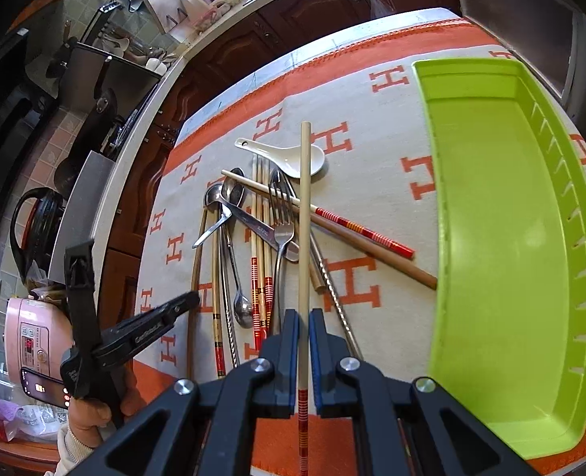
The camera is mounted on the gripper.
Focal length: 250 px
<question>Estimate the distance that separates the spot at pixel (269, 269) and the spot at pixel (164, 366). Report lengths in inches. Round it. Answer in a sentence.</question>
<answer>In the real scene, the spot at pixel (269, 269) and the spot at pixel (164, 366) are separated by 9 inches, point to point.</answer>
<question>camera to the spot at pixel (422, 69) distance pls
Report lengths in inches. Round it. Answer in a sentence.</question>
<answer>The picture puts the spot at pixel (422, 69) at a depth of 6 inches.</answer>
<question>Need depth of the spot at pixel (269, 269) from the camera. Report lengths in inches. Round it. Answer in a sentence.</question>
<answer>In this image, the depth of the spot at pixel (269, 269) is roughly 9 inches.</answer>
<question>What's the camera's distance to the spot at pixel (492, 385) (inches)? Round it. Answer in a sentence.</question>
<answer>The depth at the spot at pixel (492, 385) is 4 inches.</answer>
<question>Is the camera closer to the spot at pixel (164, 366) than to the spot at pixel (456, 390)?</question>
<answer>no</answer>
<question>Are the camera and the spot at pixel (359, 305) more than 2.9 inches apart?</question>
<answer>yes</answer>
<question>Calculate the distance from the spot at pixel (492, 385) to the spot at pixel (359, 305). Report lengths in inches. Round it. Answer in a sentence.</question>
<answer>Going straight from the spot at pixel (492, 385) to the spot at pixel (359, 305) covers 5 inches.</answer>
